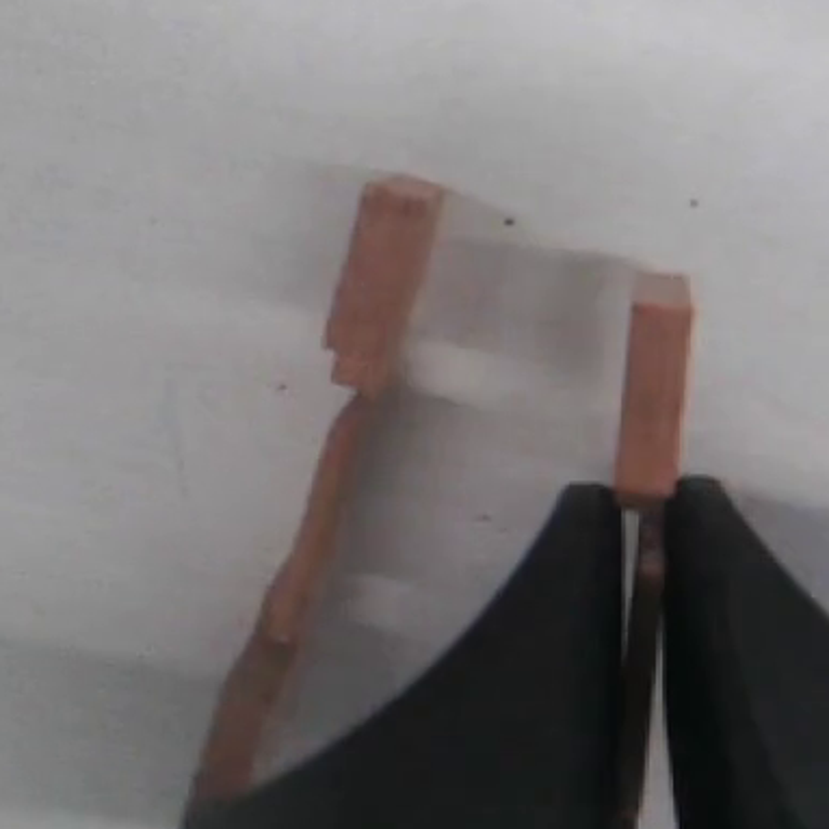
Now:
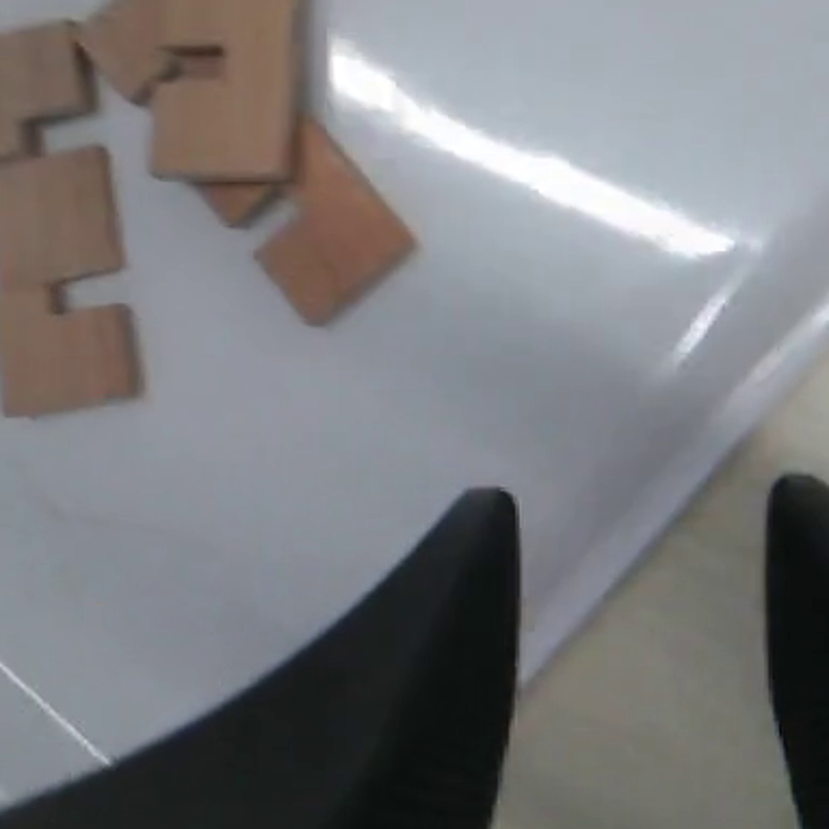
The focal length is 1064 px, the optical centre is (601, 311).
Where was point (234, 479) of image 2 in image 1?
out of view
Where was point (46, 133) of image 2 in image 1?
out of view
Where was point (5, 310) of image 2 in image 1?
out of view
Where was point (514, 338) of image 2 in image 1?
out of view
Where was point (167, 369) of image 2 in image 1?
out of view
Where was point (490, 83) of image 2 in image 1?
out of view
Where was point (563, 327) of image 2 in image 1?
out of view
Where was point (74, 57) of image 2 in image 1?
out of view
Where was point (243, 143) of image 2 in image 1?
out of view
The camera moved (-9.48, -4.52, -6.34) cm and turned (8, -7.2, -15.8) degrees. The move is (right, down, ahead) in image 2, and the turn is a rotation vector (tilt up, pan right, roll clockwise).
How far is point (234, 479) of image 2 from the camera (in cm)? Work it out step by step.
Match in image 1: out of view, so can't triangulate
Depth ≈ 20.9 cm
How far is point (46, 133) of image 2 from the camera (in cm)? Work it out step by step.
Match in image 1: out of view, so can't triangulate
Depth ≈ 21.2 cm
